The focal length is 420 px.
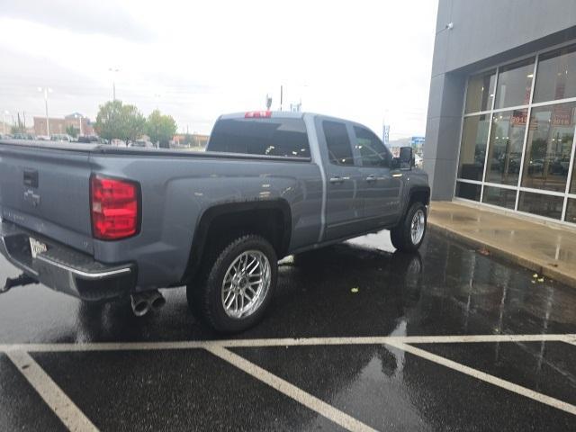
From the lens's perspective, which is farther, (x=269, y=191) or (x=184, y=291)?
(x=184, y=291)

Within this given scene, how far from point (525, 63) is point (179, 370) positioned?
37.1 feet

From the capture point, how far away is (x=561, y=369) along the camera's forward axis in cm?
326

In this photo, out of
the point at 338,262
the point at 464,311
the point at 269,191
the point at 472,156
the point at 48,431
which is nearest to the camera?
the point at 48,431

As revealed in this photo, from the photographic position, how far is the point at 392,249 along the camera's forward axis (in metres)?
6.96

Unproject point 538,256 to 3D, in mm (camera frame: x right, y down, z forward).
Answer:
(3891, 636, 6469)

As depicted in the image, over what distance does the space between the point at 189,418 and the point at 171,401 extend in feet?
0.69

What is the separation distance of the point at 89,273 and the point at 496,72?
39.8 ft

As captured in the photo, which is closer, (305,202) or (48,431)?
(48,431)

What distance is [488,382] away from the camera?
9.87 feet

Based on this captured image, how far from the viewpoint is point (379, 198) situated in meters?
5.55

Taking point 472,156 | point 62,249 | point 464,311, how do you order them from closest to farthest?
point 62,249
point 464,311
point 472,156

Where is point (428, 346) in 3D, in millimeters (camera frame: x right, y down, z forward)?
(1192, 1100, 3525)

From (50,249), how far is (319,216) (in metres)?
2.47

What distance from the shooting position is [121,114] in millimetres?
51719

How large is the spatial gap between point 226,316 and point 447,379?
1.75m

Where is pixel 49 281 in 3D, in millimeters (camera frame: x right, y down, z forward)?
(-1587, 435, 2777)

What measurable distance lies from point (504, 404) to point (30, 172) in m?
3.69

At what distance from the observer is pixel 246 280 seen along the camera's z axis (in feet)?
12.0

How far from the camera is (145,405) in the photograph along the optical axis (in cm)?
258

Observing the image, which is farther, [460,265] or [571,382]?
[460,265]

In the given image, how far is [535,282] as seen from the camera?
5.63m

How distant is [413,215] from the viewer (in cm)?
657
